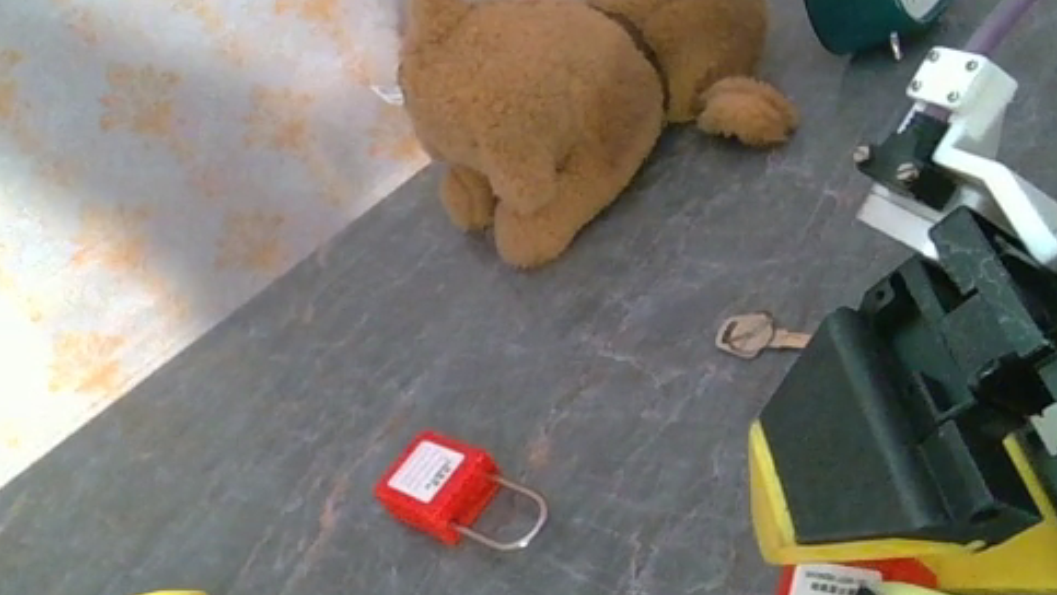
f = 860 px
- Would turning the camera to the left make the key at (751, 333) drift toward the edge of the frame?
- Yes
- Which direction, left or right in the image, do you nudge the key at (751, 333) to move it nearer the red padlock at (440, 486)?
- Left
